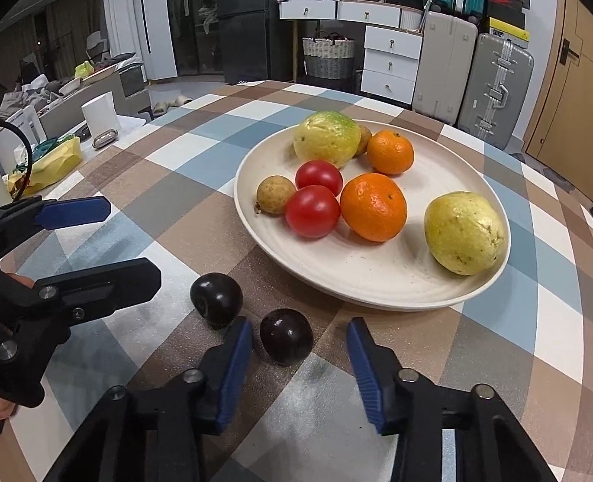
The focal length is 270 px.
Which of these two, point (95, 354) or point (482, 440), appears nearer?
point (482, 440)

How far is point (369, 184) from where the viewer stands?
0.134 metres

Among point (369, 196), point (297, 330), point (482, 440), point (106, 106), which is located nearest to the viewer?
point (482, 440)

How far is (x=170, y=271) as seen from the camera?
0.145 metres

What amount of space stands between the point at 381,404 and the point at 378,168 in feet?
0.572

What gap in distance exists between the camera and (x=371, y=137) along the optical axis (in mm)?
193

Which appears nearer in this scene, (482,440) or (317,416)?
(482,440)

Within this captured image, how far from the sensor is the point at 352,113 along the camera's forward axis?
312 mm

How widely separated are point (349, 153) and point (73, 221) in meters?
0.210

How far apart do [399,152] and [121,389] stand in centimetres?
21.0

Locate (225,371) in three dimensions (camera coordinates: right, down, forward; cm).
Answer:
(-2.3, 4.1, 7.5)

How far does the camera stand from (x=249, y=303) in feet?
0.431

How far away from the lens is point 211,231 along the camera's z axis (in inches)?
6.59

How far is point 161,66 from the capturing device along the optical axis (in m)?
2.027

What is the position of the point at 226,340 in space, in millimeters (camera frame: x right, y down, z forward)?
(-26, 37, 92)

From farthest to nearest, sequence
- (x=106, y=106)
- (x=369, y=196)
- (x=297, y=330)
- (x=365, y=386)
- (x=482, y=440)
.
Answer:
(x=106, y=106)
(x=369, y=196)
(x=297, y=330)
(x=365, y=386)
(x=482, y=440)

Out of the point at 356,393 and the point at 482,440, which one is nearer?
the point at 482,440

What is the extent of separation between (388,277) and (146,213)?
0.578 feet

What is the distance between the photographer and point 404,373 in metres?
0.072

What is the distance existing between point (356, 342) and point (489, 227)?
3.28 inches

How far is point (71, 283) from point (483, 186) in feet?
0.822

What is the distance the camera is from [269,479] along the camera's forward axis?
0.238 ft

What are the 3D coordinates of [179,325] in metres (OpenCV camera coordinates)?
(-0.060, 0.042, 0.122)
